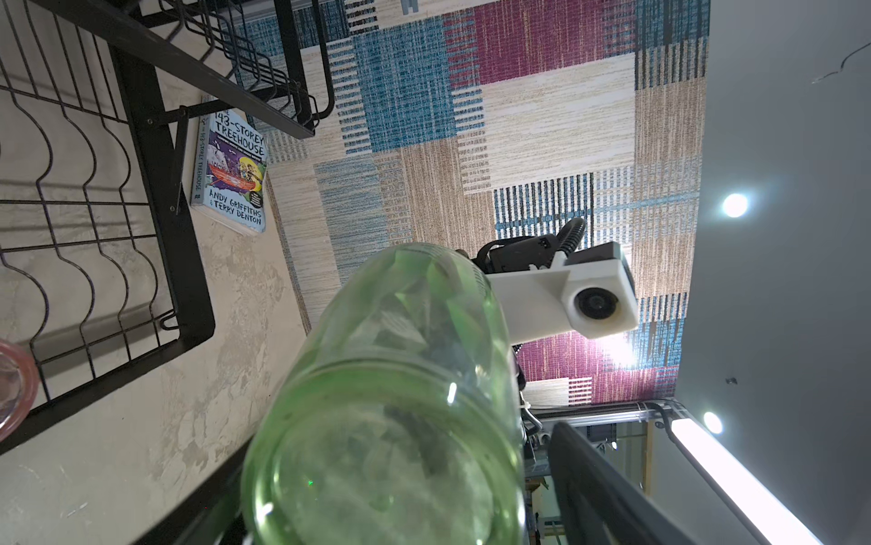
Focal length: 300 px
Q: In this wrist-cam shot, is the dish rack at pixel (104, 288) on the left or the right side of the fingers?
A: That's left.
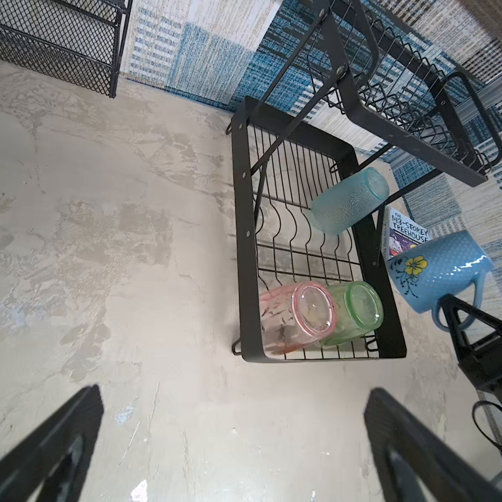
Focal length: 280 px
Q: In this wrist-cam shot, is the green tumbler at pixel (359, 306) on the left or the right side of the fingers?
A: That's right.
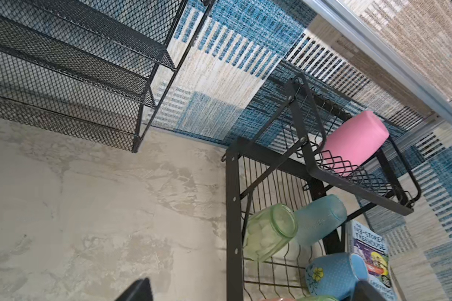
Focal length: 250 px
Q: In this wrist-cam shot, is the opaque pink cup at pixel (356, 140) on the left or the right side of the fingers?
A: That's right.
